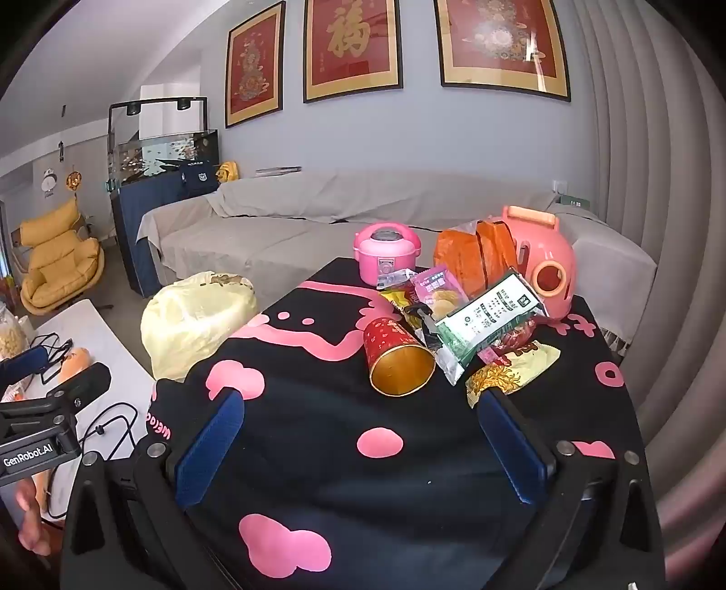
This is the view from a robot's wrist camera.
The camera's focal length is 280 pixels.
Is the point at (x=415, y=490) at less than 9cm from the camera?
Options: No | Yes
No

Give me the range from the camera to the point at (x=416, y=244).
Options: 25.9cm | 50.7cm
50.7cm

The point at (x=298, y=383) and the point at (x=348, y=492): which of them is farther from the lens?
Options: the point at (x=298, y=383) | the point at (x=348, y=492)
the point at (x=298, y=383)

What depth would a depth sensor at the camera report for the point at (x=277, y=164)?
Options: 179.5cm | 47.7cm | 24.6cm | 92.5cm
179.5cm

I want to know how far the point at (x=169, y=345) is from the camera.
Options: 16.5cm | 25.2cm | 38.6cm
38.6cm

Camera distance of the point at (x=331, y=496)?
Options: 9.5cm | 19.4cm
19.4cm

What's the length of the vector from the point at (x=416, y=244) to the point at (x=169, y=345)?
Options: 47.8cm | 167.9cm | 72.7cm | 110.4cm
47.8cm

Roughly how far is the point at (x=298, y=383) from the point at (x=348, y=492) in the actual scene?
Options: 26.8cm | 14.7cm
14.7cm

